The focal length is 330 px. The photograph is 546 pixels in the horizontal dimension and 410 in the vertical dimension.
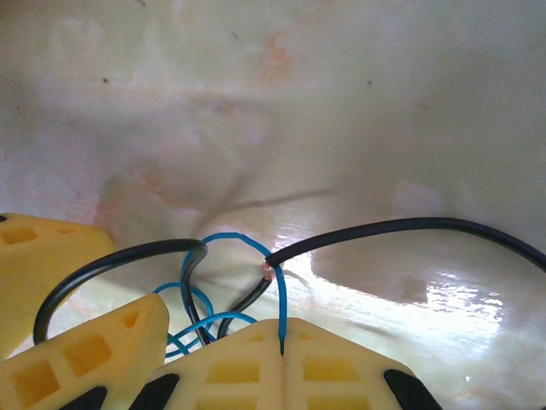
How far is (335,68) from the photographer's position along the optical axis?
0.09 m

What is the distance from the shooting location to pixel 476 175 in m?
0.08

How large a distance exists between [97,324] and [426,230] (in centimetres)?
9.6

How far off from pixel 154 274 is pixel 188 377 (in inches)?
3.30

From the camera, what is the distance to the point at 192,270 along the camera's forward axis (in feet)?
0.41

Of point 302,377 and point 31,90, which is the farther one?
point 31,90

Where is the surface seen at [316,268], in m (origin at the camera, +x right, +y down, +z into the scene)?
(0.013, 0.021, 0.109)

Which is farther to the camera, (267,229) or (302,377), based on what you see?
(267,229)

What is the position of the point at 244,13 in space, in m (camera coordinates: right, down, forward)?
(-0.009, -0.053, 0.091)

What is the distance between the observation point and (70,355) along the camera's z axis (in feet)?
0.28

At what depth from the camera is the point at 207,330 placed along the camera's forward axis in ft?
0.43

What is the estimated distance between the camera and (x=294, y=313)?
0.387 ft

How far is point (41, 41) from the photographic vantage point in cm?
12.2

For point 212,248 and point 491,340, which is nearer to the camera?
point 491,340

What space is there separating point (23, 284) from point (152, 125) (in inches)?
2.90

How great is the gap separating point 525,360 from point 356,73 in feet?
0.30

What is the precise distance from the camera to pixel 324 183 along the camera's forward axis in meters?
0.10

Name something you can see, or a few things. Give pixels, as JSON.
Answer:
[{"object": "blue cable", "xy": [229, 235]}]
